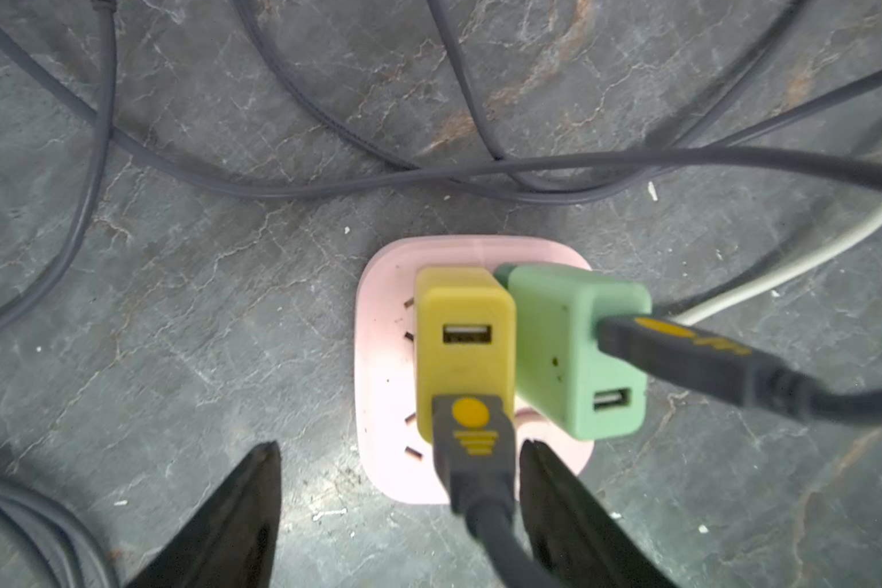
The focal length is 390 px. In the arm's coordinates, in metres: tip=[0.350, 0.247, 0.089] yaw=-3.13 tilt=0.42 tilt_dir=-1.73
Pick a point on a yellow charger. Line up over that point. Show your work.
Yellow charger: at (464, 304)
Spot straight below the gripper: (394, 379)
Gap right in the image ≈ 0.015 m
Gap up in the image ≈ 0.036 m
Image right, in the arm's axes = (cos(yaw), sin(yaw)) = (cos(-3.13), sin(-3.13)) = (-1.000, -0.012)
Image up, in the arm's axes = (-sin(yaw), cos(yaw)) = (0.012, -1.000)
Move = gap right × image right + gap up × image up = 0.015 × (-1.000, -0.012) + 0.036 × (0.012, -1.000) = (-0.015, -0.036) m
Goal = tip + move = (0.350, 0.247) + (-0.015, -0.036) = (0.335, 0.211) m
Distance to move = √((-0.015)² + (-0.036)²) = 0.039 m
Lined up to begin with (within 0.02 m)? 0.039 ≥ 0.02, so no
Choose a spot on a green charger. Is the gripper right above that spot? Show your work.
Green charger: at (579, 385)
Spot straight below the gripper: (394, 379)
Gap right in the image ≈ 0.047 m
Gap up in the image ≈ 0.015 m
Image right, in the arm's axes = (cos(yaw), sin(yaw)) = (cos(-3.13), sin(-3.13)) = (-1.000, -0.012)
Image up, in the arm's axes = (-sin(yaw), cos(yaw)) = (0.012, -1.000)
Move = gap right × image right + gap up × image up = 0.047 × (-1.000, -0.012) + 0.015 × (0.012, -1.000) = (-0.047, -0.016) m
Goal = tip + move = (0.350, 0.247) + (-0.047, -0.016) = (0.303, 0.231) m
Distance to move = √((-0.047)² + (-0.016)²) = 0.050 m
Lined up (within 0.02 m)? 0.050 ≥ 0.02, so no
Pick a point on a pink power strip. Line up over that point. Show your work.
Pink power strip: at (395, 452)
Spot straight below the gripper: (394, 379)
Gap right in the image ≈ 0.001 m
Gap up in the image ≈ -0.027 m
Image right, in the arm's axes = (cos(yaw), sin(yaw)) = (cos(-3.13), sin(-3.13)) = (-1.000, -0.012)
Image up, in the arm's axes = (-sin(yaw), cos(yaw)) = (0.012, -1.000)
Move = gap right × image right + gap up × image up = 0.001 × (-1.000, -0.012) + (-0.027) × (0.012, -1.000) = (-0.001, 0.027) m
Goal = tip + move = (0.350, 0.247) + (-0.001, 0.027) = (0.349, 0.274) m
Distance to move = √((-0.001)² + 0.027²) = 0.027 m
Lined up to begin with (within 0.02 m)? 0.027 ≥ 0.02, so no
